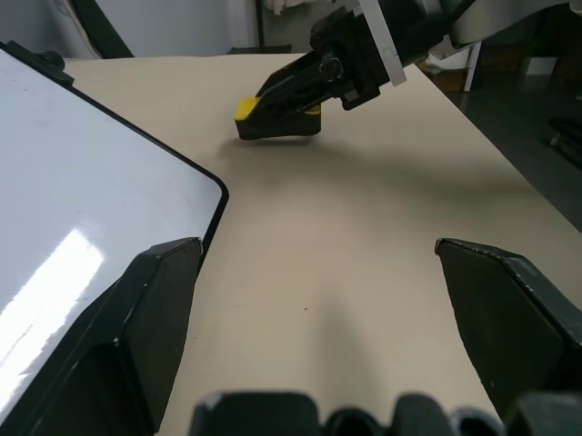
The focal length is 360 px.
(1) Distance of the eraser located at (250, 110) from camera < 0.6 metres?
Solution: yes
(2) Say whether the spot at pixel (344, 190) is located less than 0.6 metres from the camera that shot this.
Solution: yes
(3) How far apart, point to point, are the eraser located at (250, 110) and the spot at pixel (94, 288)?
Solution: I'd say 0.192 metres.
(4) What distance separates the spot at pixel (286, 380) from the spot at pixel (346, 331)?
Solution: approx 0.035 metres
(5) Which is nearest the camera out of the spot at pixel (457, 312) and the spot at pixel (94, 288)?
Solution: I'd say the spot at pixel (457, 312).
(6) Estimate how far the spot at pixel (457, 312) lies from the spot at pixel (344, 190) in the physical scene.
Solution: Somewhere around 0.171 metres.
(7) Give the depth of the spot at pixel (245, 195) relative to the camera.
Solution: It's about 0.250 metres away.
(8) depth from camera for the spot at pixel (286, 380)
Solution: Around 0.140 metres.
